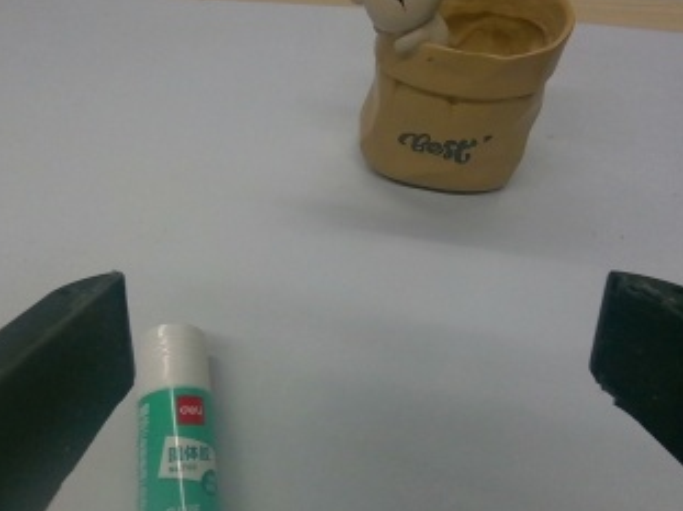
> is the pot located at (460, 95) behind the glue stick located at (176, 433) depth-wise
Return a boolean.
true
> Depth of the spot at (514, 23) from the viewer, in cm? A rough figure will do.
about 22 cm
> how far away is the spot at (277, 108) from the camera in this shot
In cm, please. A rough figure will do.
about 29 cm
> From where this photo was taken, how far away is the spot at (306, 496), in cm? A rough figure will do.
about 16 cm
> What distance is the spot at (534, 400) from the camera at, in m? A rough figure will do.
about 0.18 m
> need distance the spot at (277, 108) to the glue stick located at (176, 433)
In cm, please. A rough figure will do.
about 20 cm
